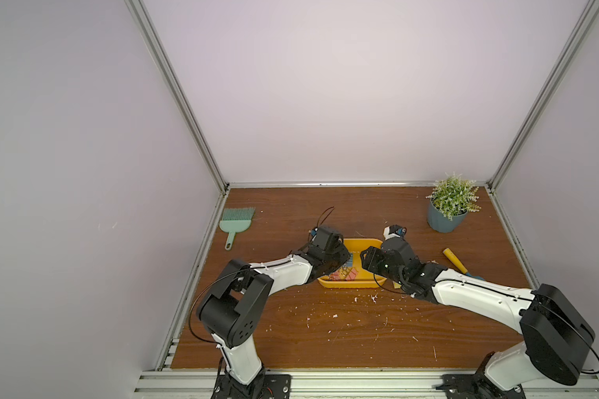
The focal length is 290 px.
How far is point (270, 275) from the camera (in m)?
0.536
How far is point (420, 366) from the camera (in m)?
0.790
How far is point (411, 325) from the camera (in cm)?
85.5
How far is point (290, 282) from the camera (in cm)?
62.2
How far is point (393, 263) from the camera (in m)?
0.664
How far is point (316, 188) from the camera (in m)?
1.199
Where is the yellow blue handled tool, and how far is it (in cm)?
(447, 252), 99.9 cm
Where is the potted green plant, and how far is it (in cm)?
(452, 198), 95.7 cm
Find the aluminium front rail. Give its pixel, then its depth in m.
(364, 387), 0.762 m
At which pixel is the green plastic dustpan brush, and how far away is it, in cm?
(234, 220), 112.2 cm
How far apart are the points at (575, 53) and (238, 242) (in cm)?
123.6
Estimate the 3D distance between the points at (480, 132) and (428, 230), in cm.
42.1
